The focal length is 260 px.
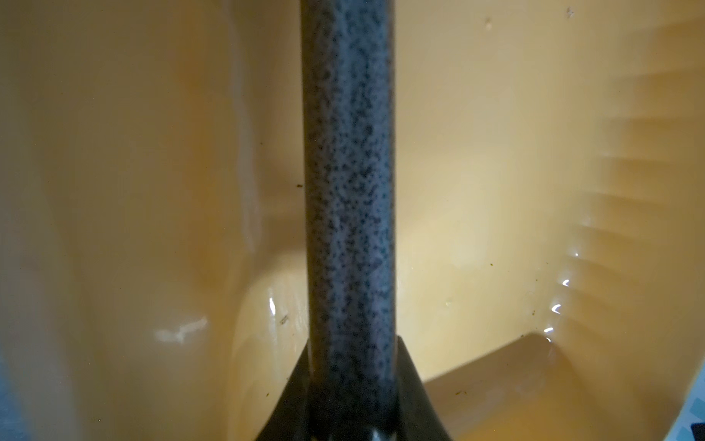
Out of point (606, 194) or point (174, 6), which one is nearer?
point (174, 6)

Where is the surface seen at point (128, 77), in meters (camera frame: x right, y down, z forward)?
(-0.067, -0.040, 0.075)

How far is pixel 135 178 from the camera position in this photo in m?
0.08

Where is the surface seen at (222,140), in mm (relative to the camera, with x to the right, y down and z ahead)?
(-46, -27, 90)

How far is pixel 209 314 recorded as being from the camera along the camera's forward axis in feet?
0.35

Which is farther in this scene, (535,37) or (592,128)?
(592,128)

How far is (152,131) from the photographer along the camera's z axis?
81mm

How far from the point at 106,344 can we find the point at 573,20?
0.818 feet

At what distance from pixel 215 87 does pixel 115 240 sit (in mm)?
59

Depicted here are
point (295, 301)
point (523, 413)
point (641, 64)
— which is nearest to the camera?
point (295, 301)

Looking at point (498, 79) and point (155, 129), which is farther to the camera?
point (498, 79)

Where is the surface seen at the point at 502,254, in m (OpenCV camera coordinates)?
(0.094, 0.019, 0.161)

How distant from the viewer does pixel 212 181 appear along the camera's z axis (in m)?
0.09

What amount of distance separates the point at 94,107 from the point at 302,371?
0.09m

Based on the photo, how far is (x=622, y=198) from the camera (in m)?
0.16

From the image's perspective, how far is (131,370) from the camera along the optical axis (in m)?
0.10

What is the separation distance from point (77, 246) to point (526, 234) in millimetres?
216

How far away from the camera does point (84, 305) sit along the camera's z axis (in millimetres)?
89

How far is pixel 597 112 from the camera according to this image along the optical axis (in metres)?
0.16

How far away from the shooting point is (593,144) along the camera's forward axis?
16.2cm

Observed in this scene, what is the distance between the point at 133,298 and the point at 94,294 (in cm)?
1.1

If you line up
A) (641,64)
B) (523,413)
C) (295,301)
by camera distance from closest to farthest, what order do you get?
(295,301)
(641,64)
(523,413)

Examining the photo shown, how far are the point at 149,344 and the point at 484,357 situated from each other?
8.02 inches
